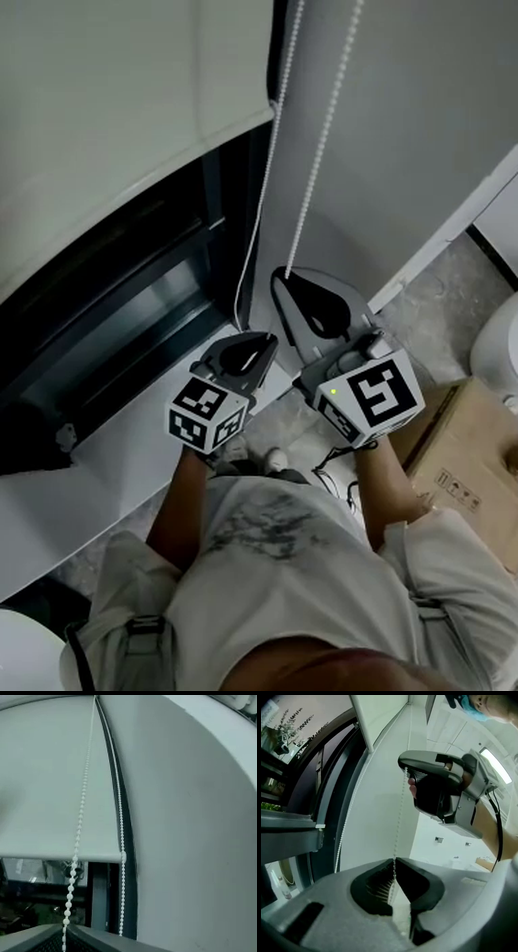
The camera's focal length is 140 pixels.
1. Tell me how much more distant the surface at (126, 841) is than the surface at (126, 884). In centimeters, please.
4.6
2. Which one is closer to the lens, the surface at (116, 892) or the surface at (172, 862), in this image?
surface at (172, 862)
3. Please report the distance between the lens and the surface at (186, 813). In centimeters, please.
15.0
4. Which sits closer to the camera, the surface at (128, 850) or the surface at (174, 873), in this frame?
surface at (174, 873)
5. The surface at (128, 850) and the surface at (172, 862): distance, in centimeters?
12.9
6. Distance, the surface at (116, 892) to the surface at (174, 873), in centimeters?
13.7
